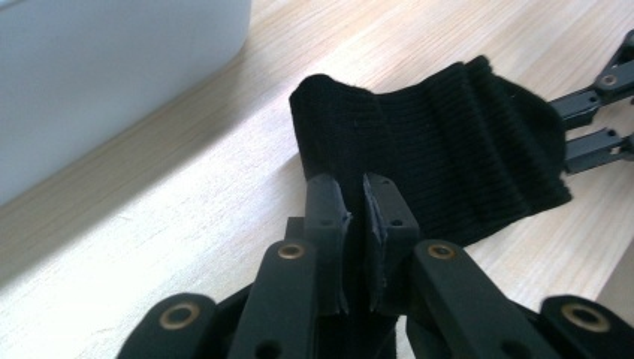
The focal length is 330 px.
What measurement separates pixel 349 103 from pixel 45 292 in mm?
134

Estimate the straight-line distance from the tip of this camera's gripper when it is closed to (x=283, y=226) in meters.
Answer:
0.043

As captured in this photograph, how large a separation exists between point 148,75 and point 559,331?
0.137m

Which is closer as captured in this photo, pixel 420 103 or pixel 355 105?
pixel 355 105

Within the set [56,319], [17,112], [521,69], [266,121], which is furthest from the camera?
[521,69]

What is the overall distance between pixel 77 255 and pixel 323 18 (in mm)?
165

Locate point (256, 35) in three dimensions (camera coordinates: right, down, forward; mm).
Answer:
(-32, -76, 171)

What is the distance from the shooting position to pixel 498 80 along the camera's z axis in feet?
0.454

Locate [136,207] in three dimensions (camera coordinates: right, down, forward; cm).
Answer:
(-7.6, 1.2, 13.6)

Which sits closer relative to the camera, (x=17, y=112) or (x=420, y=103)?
(x=17, y=112)

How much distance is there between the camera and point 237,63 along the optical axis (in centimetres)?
16.4

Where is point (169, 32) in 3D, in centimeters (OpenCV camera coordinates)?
(-4.9, -5.0, 10.8)

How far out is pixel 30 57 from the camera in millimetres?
80

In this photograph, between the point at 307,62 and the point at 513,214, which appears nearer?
the point at 513,214

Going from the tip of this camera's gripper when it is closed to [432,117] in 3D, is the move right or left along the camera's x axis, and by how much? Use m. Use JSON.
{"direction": "right", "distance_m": 0.042}

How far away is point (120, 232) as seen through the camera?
0.132m

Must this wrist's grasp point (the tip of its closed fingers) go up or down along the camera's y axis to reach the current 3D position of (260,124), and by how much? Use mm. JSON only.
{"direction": "up", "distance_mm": 34}

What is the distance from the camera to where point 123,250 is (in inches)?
5.13

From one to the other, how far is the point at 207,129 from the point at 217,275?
0.066 metres

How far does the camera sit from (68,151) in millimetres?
123

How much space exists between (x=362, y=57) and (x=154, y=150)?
0.118 meters

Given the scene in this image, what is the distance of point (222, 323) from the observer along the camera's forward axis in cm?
6.1

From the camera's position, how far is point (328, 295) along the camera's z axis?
0.254 feet

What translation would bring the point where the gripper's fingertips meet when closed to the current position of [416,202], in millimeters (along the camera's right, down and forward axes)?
(29, 1, 13)

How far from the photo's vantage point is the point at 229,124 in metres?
0.154

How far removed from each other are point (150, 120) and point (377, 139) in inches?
4.02

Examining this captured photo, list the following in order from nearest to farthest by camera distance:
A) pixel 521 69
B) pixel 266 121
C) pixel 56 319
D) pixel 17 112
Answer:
pixel 17 112 < pixel 56 319 < pixel 266 121 < pixel 521 69
